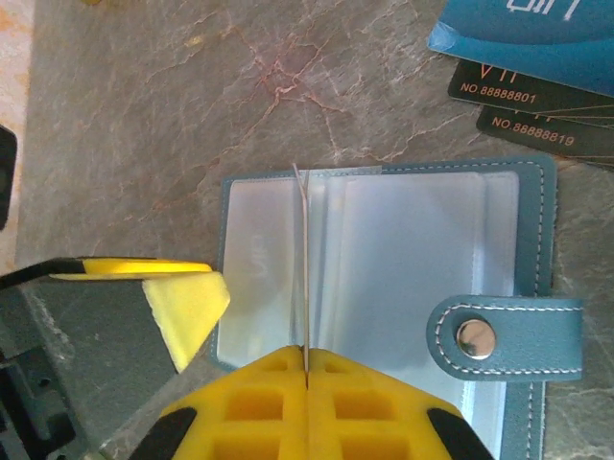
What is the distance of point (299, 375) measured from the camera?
76 mm

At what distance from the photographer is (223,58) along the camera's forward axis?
22.5cm

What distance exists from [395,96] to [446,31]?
2.9 centimetres

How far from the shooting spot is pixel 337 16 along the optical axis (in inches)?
6.83

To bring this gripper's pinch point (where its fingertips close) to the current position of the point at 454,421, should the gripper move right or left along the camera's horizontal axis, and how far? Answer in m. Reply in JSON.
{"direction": "right", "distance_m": 0.023}

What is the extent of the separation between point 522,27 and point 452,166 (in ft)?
0.162

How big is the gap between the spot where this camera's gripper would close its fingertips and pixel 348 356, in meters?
0.058

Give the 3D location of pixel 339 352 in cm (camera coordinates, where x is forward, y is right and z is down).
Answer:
(15.0, 1.1, 5.0)

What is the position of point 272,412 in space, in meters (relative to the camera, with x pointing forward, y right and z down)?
(0.073, -0.007, 0.036)

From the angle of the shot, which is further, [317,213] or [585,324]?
[317,213]

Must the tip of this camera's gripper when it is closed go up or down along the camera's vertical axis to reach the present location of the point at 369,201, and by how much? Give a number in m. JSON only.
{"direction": "up", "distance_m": 0.045}

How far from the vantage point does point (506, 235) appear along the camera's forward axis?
11.6cm

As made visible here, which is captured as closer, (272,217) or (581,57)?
(581,57)

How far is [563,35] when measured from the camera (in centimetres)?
11.5

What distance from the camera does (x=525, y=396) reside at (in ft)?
0.369

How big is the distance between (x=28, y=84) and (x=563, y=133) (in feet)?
1.980

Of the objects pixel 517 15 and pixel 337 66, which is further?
pixel 337 66

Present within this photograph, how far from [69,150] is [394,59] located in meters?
0.353

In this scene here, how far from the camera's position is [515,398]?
0.372 ft

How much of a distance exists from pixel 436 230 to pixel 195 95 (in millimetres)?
184

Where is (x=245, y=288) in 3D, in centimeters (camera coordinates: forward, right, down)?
(18.6, -3.3, 3.1)

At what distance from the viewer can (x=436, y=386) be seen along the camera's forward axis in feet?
0.412

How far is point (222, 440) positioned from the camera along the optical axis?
0.193 feet

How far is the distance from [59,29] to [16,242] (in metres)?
0.262

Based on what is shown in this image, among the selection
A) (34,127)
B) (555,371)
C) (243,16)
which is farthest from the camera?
(34,127)

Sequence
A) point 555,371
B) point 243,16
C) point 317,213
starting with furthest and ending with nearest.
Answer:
1. point 243,16
2. point 317,213
3. point 555,371

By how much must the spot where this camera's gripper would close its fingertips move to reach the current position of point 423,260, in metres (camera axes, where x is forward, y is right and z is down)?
(0.038, 0.039, -0.024)
